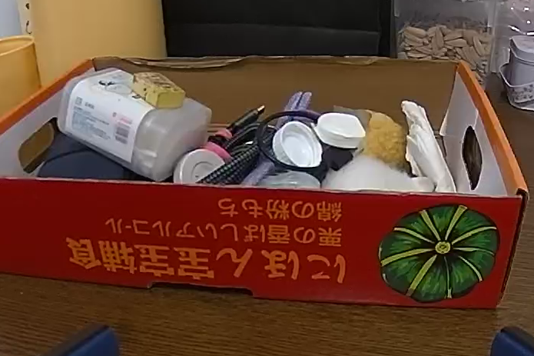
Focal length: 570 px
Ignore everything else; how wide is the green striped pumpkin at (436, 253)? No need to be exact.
Approx. 6 centimetres.

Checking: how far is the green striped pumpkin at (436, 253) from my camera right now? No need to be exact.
Approx. 27 centimetres.

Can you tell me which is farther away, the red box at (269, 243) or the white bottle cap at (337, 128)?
The white bottle cap.

